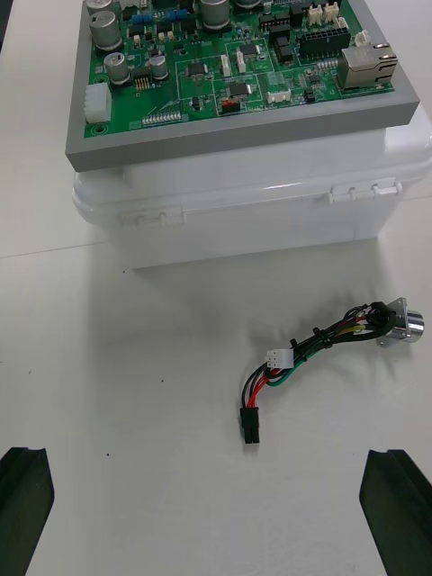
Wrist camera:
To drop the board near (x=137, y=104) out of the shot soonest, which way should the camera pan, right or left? Right.
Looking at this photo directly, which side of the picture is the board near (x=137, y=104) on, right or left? Left.
